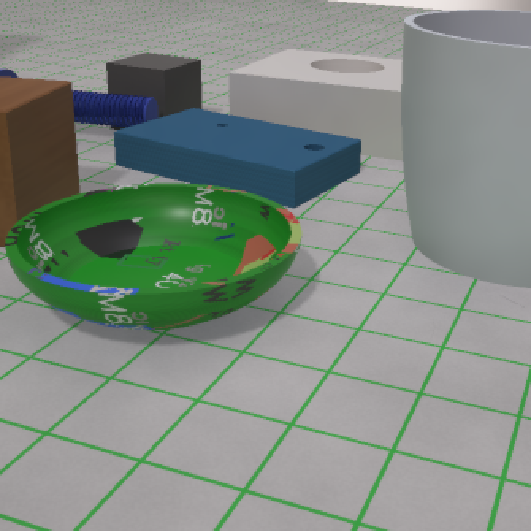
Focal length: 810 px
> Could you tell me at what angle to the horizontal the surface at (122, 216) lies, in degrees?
Roughly 54°.
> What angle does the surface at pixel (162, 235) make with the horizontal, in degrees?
Roughly 37°.
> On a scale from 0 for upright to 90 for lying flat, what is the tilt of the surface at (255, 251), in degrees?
Roughly 49°.
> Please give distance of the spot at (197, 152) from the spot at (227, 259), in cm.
Roughly 9 cm.
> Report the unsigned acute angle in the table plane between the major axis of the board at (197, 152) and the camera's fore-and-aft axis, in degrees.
Roughly 56°.
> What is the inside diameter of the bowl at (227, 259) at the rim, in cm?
Roughly 8 cm.
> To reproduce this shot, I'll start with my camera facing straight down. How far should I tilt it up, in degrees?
Roughly 65°.
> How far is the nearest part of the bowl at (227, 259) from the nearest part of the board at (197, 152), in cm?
Roughly 4 cm.
